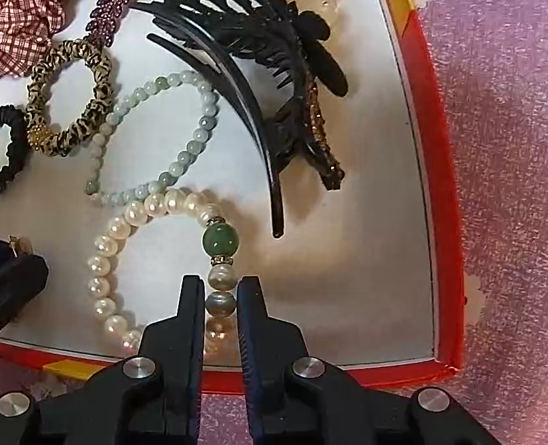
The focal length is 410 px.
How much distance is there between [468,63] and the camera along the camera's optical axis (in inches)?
5.99

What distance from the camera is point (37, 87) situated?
174 mm

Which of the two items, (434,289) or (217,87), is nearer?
(434,289)

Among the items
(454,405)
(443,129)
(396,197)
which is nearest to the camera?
(454,405)

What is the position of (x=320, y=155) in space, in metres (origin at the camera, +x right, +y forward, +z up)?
(0.014, 0.124, 0.020)

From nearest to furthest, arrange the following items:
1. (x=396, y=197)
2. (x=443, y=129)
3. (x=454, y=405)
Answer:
1. (x=454, y=405)
2. (x=443, y=129)
3. (x=396, y=197)

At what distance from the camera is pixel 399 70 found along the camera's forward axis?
15.2 centimetres

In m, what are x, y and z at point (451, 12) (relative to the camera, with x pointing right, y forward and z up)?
(0.087, 0.159, 0.094)

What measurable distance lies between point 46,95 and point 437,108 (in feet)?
0.603

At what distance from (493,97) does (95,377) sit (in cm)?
16.9

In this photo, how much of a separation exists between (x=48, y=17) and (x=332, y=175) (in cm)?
17.9

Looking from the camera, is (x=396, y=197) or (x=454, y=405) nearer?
(x=454, y=405)

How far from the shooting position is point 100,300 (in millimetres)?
152

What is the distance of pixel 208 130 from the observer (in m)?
0.159

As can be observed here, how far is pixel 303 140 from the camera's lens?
0.404 ft

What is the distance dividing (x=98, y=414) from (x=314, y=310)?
89 millimetres

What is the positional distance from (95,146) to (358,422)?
0.155 metres

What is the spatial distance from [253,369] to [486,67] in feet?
0.497

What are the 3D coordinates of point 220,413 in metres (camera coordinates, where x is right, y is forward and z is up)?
(-0.018, 0.140, -0.072)

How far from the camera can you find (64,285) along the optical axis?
157 millimetres

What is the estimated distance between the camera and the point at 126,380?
0.242 feet

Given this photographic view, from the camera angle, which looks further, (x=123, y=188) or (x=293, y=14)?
(x=123, y=188)

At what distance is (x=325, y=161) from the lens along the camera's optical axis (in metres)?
0.124
